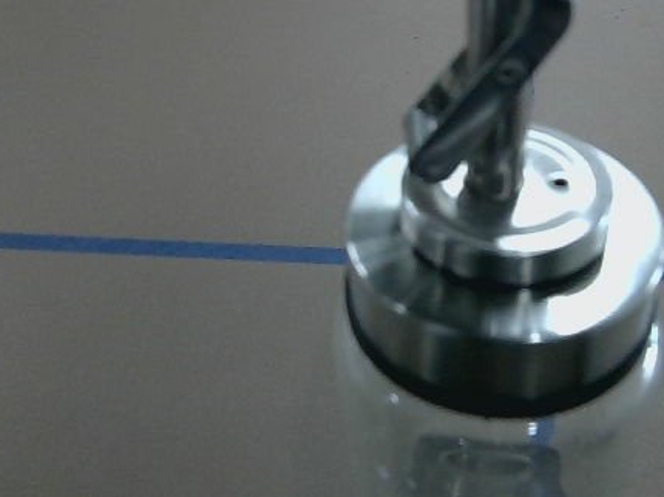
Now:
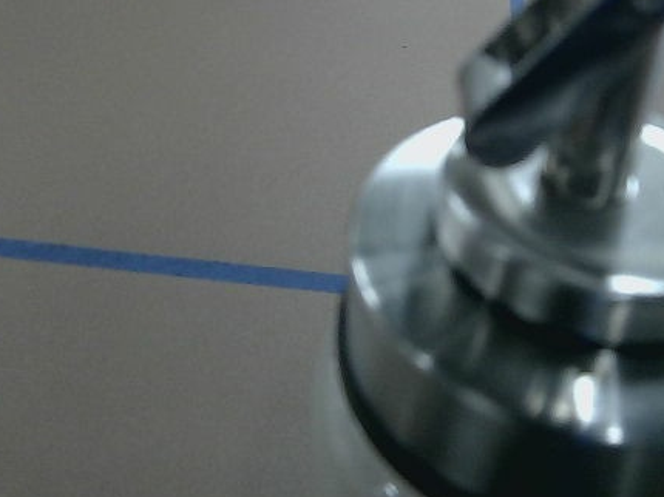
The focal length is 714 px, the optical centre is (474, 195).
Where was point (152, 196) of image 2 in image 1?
[202, 192]
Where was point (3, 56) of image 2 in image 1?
[62, 76]
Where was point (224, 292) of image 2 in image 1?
[270, 270]
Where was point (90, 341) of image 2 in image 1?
[162, 318]
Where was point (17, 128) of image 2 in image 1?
[82, 140]
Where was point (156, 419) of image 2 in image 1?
[223, 377]
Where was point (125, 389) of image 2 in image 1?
[195, 355]
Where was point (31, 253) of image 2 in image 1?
[106, 248]
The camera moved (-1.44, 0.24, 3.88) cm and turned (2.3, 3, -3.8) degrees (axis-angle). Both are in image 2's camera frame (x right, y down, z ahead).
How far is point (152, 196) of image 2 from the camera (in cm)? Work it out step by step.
Same point in image 1: (202, 192)
Lens distortion: small
Corrected for the turn = (202, 192) rotated by (-2.3, -3, 3.8) degrees = (158, 201)
Shift in x = 158 - 152 = 6 px, too small to triangulate
Depth ≈ 31.2 cm
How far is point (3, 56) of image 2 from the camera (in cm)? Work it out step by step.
Same point in image 1: (62, 76)
Lens distortion: small
Corrected for the turn = (62, 76) rotated by (-2.3, -3, 3.8) degrees = (22, 73)
Shift in x = 22 - 3 = 19 px
Pixels from centre = 22 - 474 = -452 px
Depth = (focal length · move right - pixels from centre · move ahead) / shift = (714 · (-1.44) - (-452) · 3.88) / 19 = (-1028.16 - (-1753.76)) / 19 = 725.6 / 19 = 38.2 cm
